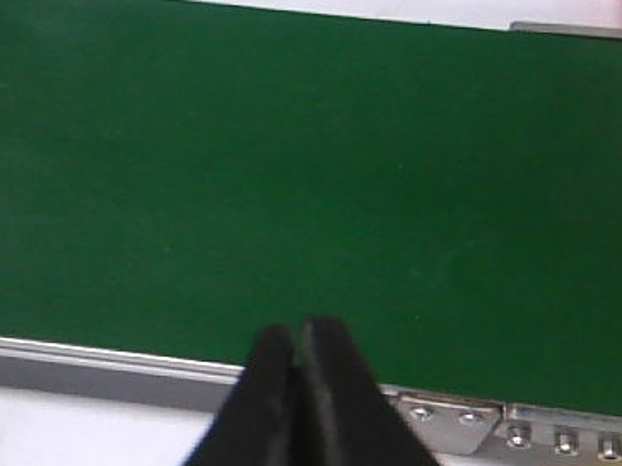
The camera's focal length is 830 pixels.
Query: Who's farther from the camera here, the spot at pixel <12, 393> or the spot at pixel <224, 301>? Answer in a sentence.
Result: In this photo, of the spot at pixel <12, 393> and the spot at pixel <224, 301>, the more distant one is the spot at pixel <12, 393>.
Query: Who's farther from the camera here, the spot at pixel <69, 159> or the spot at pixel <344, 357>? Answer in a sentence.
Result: In this photo, of the spot at pixel <69, 159> and the spot at pixel <344, 357>, the more distant one is the spot at pixel <69, 159>.
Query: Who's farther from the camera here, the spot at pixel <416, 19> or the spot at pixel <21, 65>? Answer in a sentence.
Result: In this photo, of the spot at pixel <416, 19> and the spot at pixel <21, 65>, the more distant one is the spot at pixel <416, 19>.
